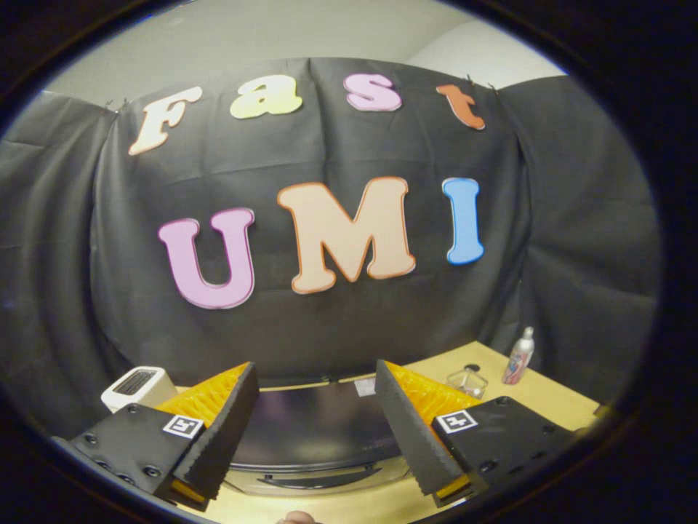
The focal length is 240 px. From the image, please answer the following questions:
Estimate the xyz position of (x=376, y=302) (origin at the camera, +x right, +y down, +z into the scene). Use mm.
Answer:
(79, 130, 662)

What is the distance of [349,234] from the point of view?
2.019 feet

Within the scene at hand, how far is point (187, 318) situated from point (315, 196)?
0.554 m

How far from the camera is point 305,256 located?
1.981ft

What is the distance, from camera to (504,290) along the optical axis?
802 mm

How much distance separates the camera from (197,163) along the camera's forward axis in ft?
1.798

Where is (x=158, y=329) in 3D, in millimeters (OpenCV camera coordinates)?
(-603, 245, 551)

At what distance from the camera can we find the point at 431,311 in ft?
2.324

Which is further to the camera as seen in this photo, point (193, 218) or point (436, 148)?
point (436, 148)

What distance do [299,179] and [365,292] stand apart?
0.395 metres

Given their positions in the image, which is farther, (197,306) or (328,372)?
(328,372)

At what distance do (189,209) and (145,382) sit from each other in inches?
21.95

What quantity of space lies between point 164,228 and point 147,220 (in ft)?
0.273

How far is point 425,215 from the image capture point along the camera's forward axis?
0.664 meters

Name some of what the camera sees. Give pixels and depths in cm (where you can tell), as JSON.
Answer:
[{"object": "door handle", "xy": [307, 482]}, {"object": "spray bottle", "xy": [519, 356]}, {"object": "wooden counter", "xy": [547, 397]}, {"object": "small clear glass dish", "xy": [467, 380]}, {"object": "oven", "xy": [314, 437]}, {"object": "white appliance", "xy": [137, 387], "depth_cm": 30.0}]

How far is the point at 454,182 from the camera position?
0.678 metres

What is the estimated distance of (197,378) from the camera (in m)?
0.587
